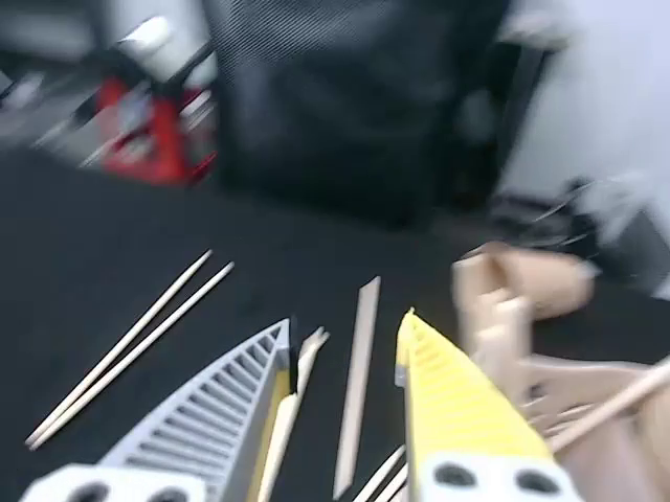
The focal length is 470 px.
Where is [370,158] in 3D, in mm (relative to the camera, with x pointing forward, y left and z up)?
(778, -77, 143)

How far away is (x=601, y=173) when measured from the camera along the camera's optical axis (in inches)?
57.69

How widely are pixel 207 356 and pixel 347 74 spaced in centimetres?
47.4

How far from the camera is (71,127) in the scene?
168.2cm

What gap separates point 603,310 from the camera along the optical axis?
0.453 metres

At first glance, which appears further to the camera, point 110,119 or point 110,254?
point 110,119

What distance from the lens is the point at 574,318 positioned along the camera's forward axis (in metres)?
0.440

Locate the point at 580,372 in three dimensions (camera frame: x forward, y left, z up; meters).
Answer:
(0.207, -0.112, -0.055)

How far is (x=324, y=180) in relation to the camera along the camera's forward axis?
81.4 centimetres

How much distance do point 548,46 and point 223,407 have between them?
4.791 ft

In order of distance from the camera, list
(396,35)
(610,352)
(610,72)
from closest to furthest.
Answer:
(610,352), (396,35), (610,72)

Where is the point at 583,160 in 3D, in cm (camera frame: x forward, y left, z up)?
(147.9, -80.7, 26.3)

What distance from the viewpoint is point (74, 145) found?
5.259ft

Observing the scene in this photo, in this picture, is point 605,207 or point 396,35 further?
point 605,207

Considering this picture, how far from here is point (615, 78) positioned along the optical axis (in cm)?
130.8

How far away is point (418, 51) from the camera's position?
2.171 feet

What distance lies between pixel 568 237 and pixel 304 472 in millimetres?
1433

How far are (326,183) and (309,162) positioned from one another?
49mm

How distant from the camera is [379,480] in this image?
307 millimetres

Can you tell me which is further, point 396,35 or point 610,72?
point 610,72

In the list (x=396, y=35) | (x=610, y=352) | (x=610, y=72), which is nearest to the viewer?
(x=610, y=352)

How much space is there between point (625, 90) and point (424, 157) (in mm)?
871

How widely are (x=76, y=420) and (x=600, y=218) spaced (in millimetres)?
1488
